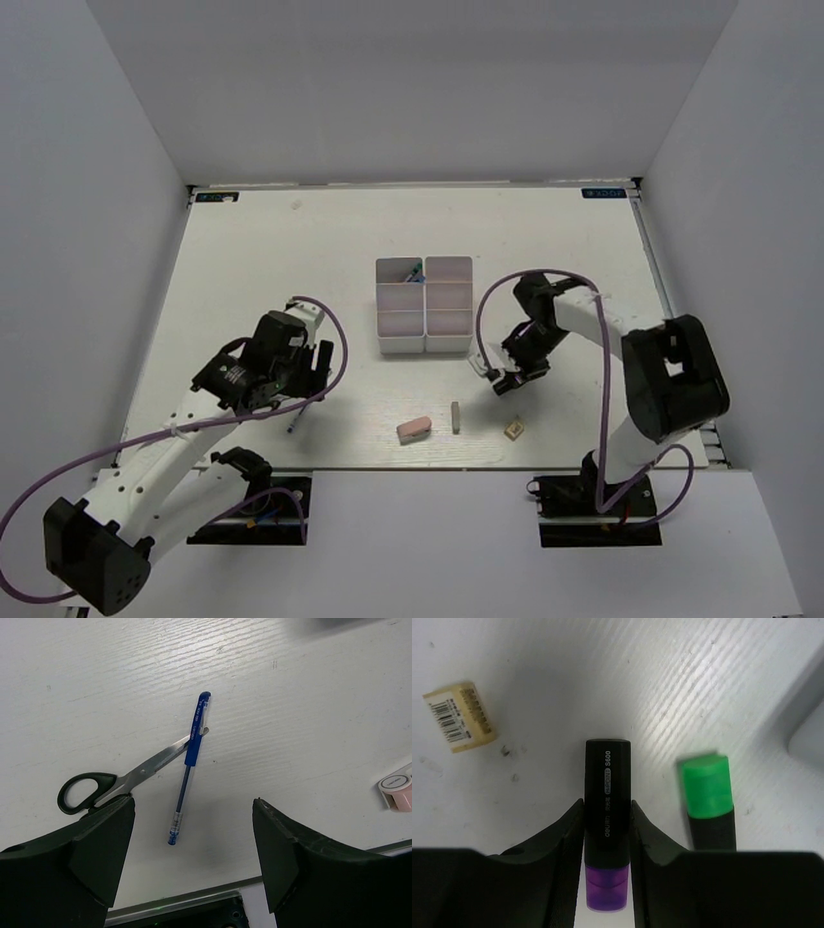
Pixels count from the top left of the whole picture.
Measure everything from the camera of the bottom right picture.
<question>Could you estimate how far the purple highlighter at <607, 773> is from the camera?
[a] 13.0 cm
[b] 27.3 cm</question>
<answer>[a] 13.0 cm</answer>
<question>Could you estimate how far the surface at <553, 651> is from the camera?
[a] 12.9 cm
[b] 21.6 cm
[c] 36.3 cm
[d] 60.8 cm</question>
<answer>[a] 12.9 cm</answer>
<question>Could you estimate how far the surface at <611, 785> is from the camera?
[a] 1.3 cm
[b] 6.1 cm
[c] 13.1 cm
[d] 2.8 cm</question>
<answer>[c] 13.1 cm</answer>
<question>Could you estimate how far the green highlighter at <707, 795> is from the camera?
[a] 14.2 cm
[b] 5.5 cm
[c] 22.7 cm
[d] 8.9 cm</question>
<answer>[a] 14.2 cm</answer>
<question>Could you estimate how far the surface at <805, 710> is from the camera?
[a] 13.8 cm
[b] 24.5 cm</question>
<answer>[a] 13.8 cm</answer>
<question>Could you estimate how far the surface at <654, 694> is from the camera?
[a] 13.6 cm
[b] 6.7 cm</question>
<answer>[a] 13.6 cm</answer>
